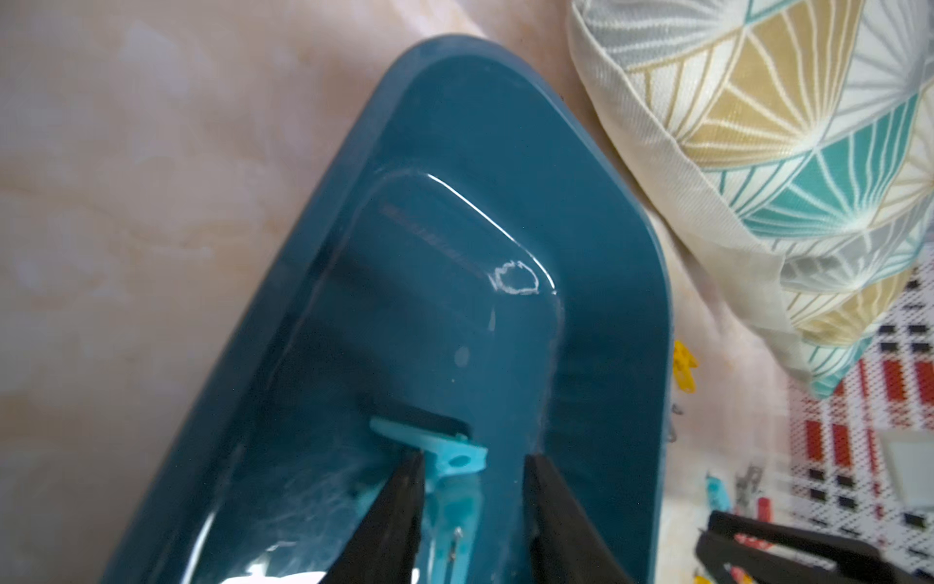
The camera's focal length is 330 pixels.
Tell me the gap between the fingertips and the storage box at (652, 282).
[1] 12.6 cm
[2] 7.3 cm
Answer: 1
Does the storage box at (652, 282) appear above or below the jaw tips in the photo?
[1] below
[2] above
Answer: 2
